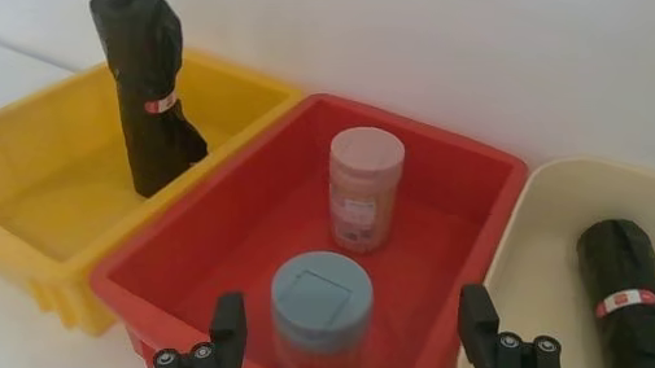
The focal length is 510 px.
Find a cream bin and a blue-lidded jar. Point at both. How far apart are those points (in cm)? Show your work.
Cream bin: at (550, 270), depth ~ 37.4 cm
Blue-lidded jar: at (321, 297), depth ~ 24.5 cm
Difference in the image plane ~ 16.7 cm
Depth difference = 37.4 - 24.5 = 12.9 cm
Total distance = sqrt(difference in the image plane**2 + depth difference**2) = sqrt(16.7**2 + 12.9**2) = 21.1 cm
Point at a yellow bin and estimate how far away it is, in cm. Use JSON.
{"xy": [18, 161], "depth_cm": 40.2}
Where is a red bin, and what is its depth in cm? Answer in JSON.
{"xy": [239, 233], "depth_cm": 37.3}
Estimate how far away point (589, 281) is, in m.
0.345
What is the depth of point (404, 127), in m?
0.395
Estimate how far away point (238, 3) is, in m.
0.436
